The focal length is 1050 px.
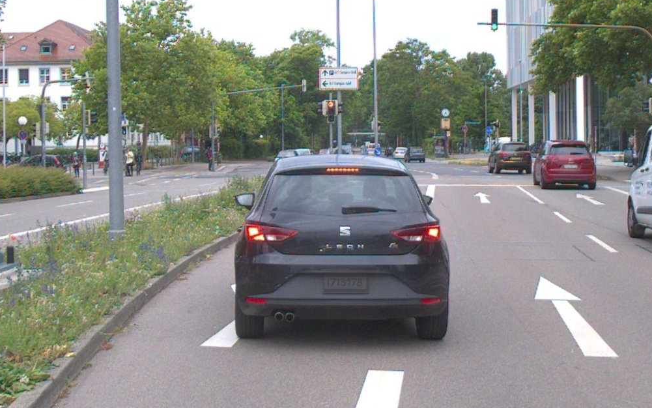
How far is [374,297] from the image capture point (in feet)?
24.9

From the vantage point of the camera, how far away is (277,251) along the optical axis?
754 cm

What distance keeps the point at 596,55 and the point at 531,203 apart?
2199 cm

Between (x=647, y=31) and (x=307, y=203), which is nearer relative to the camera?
(x=307, y=203)

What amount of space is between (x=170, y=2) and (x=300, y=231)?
72.7m

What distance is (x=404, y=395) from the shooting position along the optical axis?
669cm

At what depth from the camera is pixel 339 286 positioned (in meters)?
7.55

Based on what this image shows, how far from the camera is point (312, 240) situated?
298 inches

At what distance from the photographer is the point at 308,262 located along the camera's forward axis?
752 cm

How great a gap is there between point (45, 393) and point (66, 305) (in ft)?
7.08

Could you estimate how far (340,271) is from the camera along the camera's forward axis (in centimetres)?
746

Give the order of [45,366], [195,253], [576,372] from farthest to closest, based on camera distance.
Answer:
[195,253] → [576,372] → [45,366]

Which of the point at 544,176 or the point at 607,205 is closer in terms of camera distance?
the point at 607,205

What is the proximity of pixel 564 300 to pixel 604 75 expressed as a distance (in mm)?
37126

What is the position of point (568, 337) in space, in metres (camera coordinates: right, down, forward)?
(2.04, 1.06, 8.87)

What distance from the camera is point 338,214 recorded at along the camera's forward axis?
7.59 m

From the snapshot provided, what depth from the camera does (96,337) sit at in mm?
8024

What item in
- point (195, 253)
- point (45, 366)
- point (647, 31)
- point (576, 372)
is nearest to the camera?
point (45, 366)

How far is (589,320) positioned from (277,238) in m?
3.52

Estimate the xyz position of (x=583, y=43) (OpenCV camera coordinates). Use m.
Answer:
(11.22, -6.64, 45.45)

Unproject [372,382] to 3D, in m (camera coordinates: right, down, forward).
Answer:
(0.31, 1.13, 7.08)

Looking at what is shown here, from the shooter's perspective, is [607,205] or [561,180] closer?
[607,205]

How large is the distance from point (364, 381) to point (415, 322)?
651 mm
